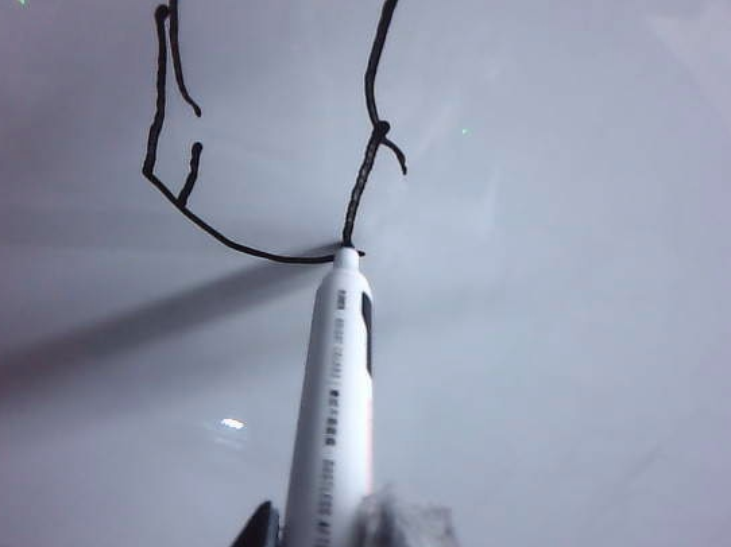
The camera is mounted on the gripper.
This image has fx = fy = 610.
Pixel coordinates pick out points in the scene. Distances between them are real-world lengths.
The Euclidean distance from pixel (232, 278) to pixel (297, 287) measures 0.021 meters.
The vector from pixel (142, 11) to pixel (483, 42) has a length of 0.082 meters.
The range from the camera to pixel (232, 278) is 0.201 meters.
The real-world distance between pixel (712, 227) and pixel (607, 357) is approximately 0.054 meters.
